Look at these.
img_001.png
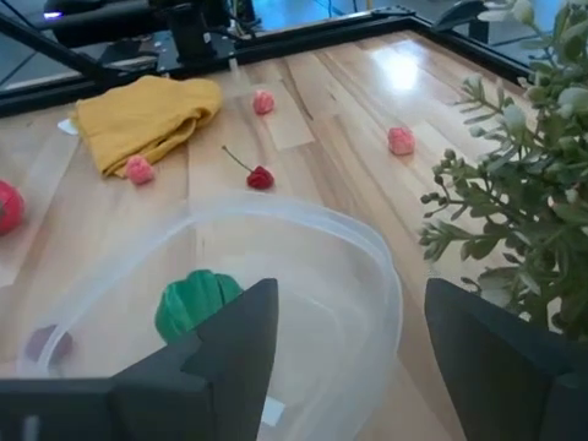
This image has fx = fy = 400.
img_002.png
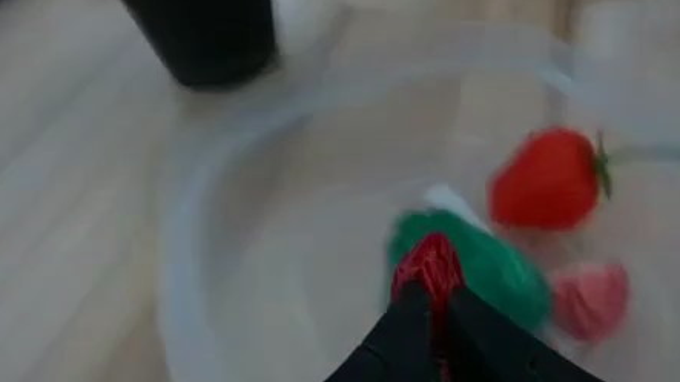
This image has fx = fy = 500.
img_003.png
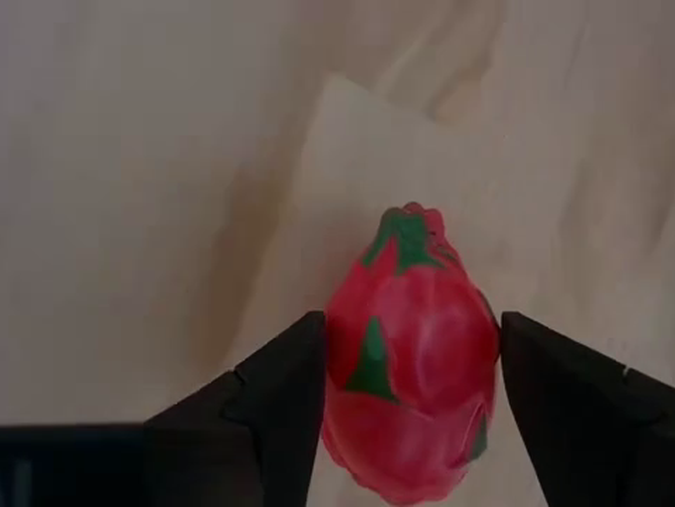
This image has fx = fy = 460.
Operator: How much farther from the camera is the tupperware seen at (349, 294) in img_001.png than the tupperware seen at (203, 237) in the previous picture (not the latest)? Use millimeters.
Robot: 37
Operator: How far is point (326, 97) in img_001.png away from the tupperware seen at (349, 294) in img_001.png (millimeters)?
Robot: 324
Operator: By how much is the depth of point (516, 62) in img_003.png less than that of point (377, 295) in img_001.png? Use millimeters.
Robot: 108
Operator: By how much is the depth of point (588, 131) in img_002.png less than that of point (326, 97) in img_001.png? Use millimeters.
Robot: 275
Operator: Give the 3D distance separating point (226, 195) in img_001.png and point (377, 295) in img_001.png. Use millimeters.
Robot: 180
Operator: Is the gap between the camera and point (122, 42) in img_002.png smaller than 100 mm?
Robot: No
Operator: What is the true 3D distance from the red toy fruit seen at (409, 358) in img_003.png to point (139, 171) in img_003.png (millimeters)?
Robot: 83
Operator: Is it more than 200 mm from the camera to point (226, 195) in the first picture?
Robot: Yes
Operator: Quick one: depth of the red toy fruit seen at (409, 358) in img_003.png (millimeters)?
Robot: 91
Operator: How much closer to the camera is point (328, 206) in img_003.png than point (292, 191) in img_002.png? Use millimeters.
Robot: 97
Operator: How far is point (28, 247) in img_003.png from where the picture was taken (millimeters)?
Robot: 116
